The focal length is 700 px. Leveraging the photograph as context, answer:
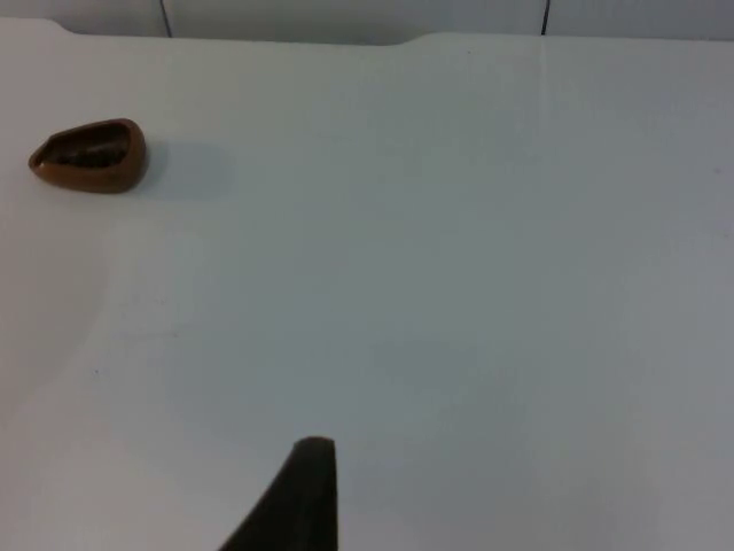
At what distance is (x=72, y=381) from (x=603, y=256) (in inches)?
15.05

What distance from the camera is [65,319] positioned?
19.57 inches

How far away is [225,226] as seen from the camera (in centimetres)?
55.2

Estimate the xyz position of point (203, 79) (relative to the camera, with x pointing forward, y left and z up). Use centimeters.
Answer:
(68.6, 15.8, 21.0)

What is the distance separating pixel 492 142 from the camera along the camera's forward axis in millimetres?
611

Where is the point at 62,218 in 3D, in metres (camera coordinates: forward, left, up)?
(0.564, 0.242, 0.061)

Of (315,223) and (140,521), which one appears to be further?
(315,223)

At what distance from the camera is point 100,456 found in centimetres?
42.7

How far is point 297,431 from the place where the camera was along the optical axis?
17.04 inches

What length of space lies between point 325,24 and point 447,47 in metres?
0.13

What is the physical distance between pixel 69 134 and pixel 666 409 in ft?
1.67

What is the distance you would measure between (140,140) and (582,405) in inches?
15.95

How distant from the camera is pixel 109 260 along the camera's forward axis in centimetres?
53.4

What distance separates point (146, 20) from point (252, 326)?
447 mm

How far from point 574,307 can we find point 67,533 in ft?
1.15

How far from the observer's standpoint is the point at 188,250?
0.54 meters

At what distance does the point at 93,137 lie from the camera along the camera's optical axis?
0.60 meters

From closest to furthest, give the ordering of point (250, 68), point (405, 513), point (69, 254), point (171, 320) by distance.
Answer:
point (405, 513) < point (171, 320) < point (69, 254) < point (250, 68)

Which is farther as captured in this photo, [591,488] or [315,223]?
[315,223]

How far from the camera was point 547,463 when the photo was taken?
0.41 meters

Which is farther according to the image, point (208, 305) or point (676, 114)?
point (676, 114)

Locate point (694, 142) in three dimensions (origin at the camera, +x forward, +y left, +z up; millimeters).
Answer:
(602, -280, 130)

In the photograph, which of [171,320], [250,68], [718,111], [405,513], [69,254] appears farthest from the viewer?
[250,68]
